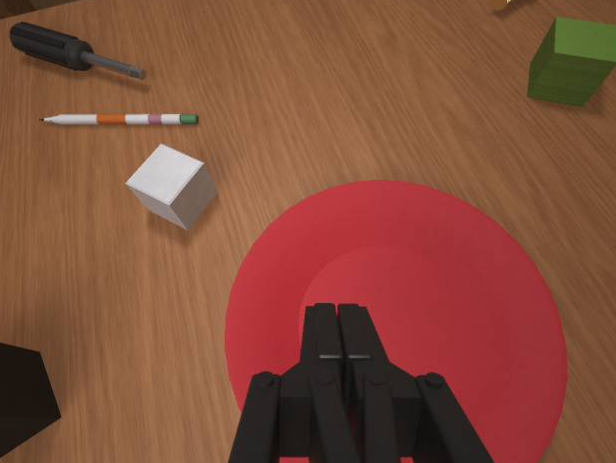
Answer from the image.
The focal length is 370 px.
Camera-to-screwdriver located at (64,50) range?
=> 309 millimetres
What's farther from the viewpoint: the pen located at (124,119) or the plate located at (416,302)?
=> the pen
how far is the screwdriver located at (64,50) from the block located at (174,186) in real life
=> 193 millimetres
